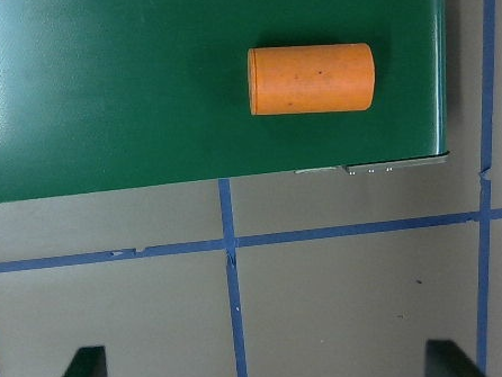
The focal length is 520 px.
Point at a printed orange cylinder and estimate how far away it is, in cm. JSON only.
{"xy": [320, 77], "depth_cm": 34.8}
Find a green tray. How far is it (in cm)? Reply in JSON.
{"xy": [100, 87], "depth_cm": 38.0}
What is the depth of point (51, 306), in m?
0.500
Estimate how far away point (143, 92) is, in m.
0.382
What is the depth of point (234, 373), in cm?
52.2
